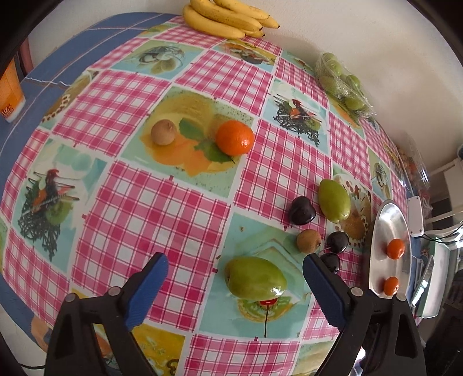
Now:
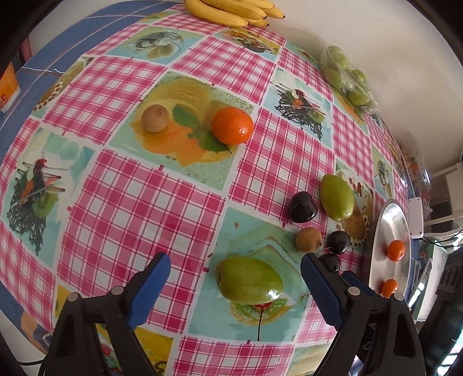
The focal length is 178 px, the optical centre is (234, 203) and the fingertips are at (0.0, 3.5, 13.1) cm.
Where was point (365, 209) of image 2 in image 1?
[363, 210]
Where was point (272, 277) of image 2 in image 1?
[276, 274]
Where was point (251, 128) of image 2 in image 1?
[252, 139]
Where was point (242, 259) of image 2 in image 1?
[248, 259]
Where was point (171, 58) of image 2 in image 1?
[174, 73]
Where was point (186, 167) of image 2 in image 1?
[194, 177]
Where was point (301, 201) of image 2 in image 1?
[301, 205]
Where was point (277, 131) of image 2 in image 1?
[277, 140]
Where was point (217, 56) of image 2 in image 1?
[217, 70]
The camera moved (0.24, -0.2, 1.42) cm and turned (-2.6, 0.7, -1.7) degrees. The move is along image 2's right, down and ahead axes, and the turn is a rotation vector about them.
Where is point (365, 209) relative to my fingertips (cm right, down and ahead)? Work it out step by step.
Match in image 1: (363, 210)
Lens distortion: too large to triangulate
Depth ≈ 22.1 cm
Right of the camera ≈ 20.3 cm
Down from the camera ≈ 0.9 cm
Offset = (right, down, depth) - fingertips = (20.3, 0.9, 22.1) - (0.0, 3.5, 13.1) = (20.3, -2.6, 9.0) cm
Between the fingers? no
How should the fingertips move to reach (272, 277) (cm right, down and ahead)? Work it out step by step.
Match in image 1: (276, 274)
Lens distortion: small
With the camera's turn undone = (276, 274) rotated by (2.6, -0.7, 1.7) degrees = (271, 266)
Disparity in y = 266 - 277 = -11 px
Pixels from centre = 266 - 203 = 63 px
Depth = (focal length × move down - pixels from centre × move ahead) / disparity = (178 × (-0.2) - 63 × 1.42) / (-11) = (-35.6 - 89.46) / (-11) = -125.06 / (-11) = 11.4 cm
Right of the camera ≈ 2.6 cm
Down from the camera ≈ 5.1 cm
Offset = (right, down, depth) - fingertips = (2.6, 5.1, 11.4) - (0.0, 3.5, 13.1) = (2.6, 1.6, -1.7) cm
Between the fingers? maybe
